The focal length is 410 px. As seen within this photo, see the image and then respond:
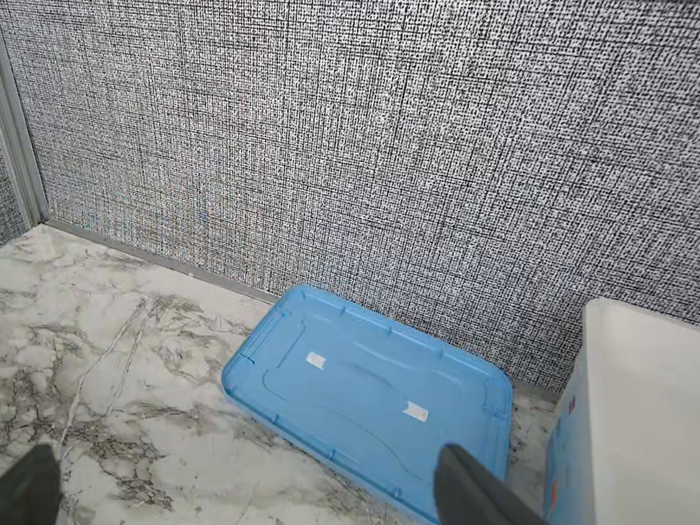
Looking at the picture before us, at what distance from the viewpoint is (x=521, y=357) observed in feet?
2.18

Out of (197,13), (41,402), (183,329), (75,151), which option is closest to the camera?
(41,402)

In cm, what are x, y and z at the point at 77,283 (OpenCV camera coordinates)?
(-46.6, 3.6, 61.6)

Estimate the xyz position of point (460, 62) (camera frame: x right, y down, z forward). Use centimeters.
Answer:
(11.7, -21.2, 49.1)

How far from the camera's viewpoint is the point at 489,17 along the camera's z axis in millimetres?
463

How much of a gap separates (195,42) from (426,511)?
24.01 inches

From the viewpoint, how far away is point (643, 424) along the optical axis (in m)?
0.56

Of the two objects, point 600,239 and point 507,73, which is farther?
point 600,239

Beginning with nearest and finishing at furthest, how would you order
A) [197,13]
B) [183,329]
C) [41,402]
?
[41,402] → [197,13] → [183,329]

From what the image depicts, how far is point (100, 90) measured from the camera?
600mm

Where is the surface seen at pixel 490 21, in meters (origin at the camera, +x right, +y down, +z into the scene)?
(0.141, -0.239, 0.464)

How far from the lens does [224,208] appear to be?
66.7cm

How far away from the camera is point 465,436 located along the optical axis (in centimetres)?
55.3

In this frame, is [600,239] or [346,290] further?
[346,290]

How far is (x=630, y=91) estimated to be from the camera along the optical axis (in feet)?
1.57

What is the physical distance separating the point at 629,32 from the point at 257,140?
421 mm

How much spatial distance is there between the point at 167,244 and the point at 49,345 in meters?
0.27

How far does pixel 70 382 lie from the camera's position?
48.3 cm

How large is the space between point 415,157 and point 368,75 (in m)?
0.12

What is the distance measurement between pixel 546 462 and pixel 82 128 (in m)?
0.83

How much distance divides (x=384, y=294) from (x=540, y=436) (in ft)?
0.81

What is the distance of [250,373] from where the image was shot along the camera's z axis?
0.55 m

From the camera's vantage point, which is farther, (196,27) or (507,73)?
(196,27)
